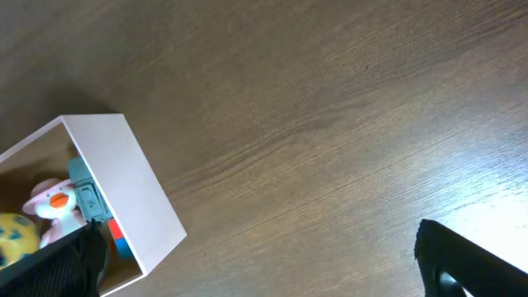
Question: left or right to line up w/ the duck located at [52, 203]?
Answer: For the duck located at [52, 203], it's left.

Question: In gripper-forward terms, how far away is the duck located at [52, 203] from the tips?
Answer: 235 millimetres.

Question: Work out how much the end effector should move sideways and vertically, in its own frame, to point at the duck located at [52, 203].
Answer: Move the gripper 258 millimetres left and 175 millimetres down.

